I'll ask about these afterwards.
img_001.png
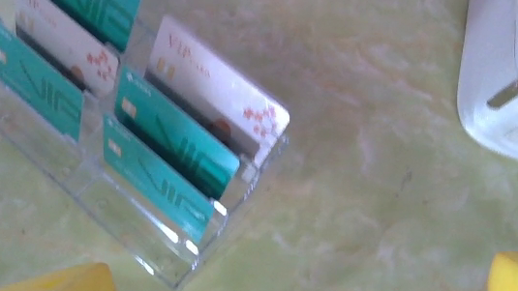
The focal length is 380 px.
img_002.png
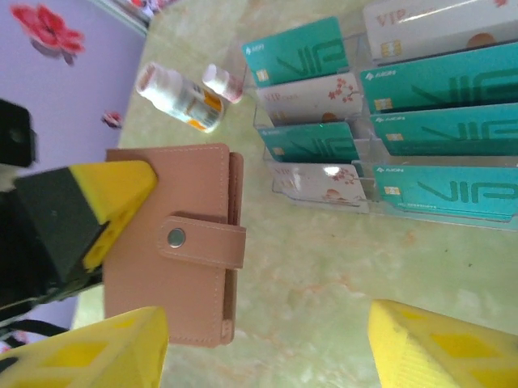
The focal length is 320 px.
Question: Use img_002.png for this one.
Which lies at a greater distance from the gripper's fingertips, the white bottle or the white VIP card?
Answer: The white bottle

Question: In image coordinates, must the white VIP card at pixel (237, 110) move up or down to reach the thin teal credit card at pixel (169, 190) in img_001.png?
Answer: Down

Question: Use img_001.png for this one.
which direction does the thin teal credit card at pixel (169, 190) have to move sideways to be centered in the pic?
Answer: Right

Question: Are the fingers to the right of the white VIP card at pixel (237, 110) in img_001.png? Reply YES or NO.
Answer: YES

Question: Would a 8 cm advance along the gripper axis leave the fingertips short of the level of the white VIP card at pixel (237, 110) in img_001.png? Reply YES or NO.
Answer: YES

